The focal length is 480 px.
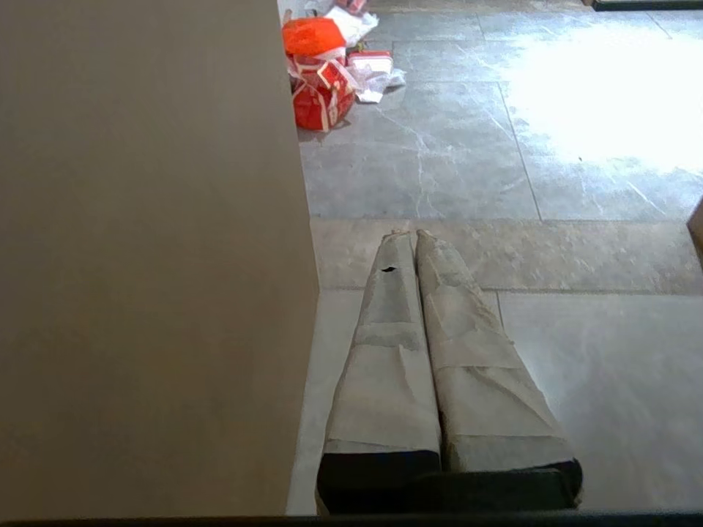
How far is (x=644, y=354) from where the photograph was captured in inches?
36.96

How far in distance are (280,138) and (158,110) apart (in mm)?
392

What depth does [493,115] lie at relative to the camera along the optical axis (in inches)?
64.58

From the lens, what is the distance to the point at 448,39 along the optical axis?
2133mm

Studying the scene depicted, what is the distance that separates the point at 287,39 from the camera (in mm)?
1452

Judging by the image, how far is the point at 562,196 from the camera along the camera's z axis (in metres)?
1.308

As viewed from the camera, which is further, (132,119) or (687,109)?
(687,109)

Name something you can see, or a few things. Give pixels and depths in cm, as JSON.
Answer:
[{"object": "brown door panel", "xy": [99, 256], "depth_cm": 27.8}]

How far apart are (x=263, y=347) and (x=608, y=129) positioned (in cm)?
143.6

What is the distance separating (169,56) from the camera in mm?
365

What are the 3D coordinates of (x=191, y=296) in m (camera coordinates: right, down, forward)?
(-0.134, 0.028, 0.407)

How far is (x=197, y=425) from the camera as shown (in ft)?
1.367

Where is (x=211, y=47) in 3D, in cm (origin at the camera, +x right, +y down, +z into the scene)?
(-13.0, -20.1, 45.3)

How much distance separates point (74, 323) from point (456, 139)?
144.3cm

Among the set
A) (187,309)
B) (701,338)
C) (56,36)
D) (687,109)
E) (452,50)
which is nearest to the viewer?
(56,36)

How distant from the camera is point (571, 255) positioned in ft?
3.752

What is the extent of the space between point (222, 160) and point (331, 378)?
1.873 ft

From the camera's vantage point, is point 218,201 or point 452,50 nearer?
point 218,201
